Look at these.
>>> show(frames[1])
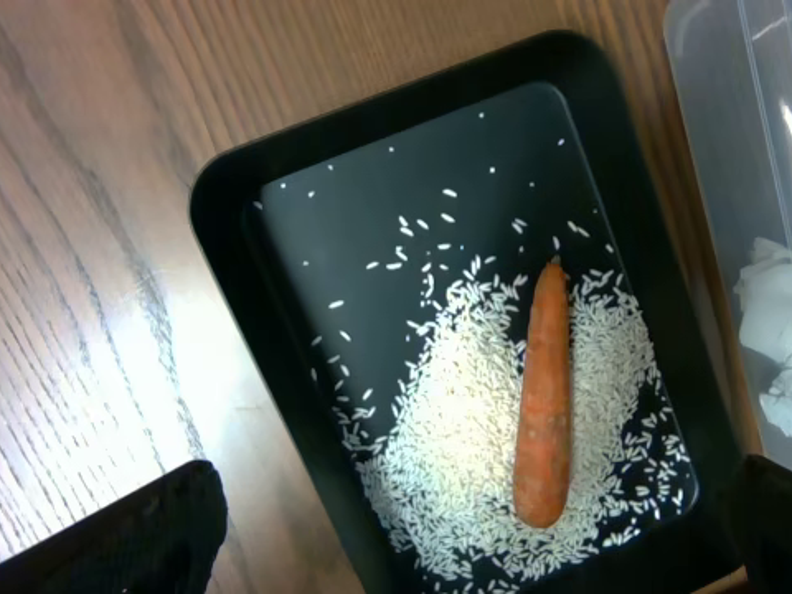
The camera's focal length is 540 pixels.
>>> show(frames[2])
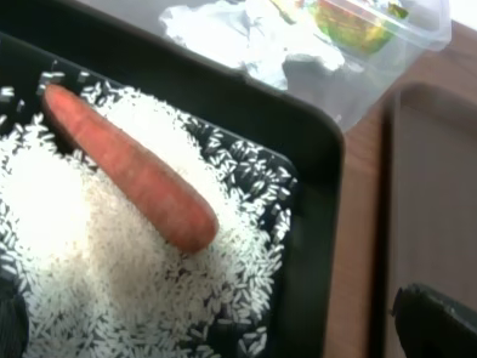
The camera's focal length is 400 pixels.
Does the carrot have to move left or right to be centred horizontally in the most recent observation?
right

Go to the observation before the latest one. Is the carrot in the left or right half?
right

